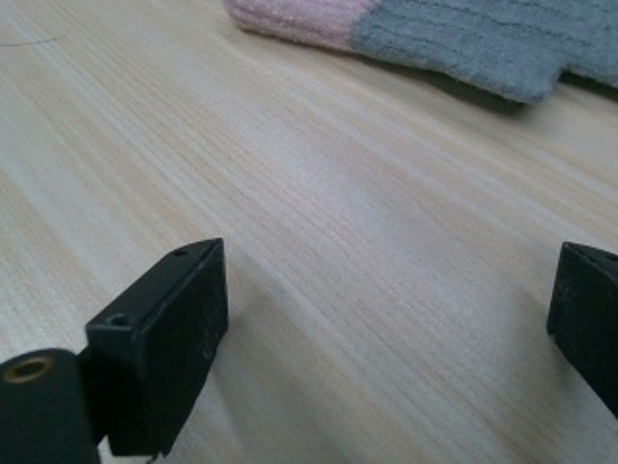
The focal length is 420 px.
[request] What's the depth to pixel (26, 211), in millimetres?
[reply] 128 mm
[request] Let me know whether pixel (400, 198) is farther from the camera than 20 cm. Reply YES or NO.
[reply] NO
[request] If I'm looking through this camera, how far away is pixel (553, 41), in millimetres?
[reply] 130 mm
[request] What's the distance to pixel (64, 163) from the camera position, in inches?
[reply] 5.4 in
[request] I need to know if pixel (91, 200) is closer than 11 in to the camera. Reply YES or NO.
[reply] YES
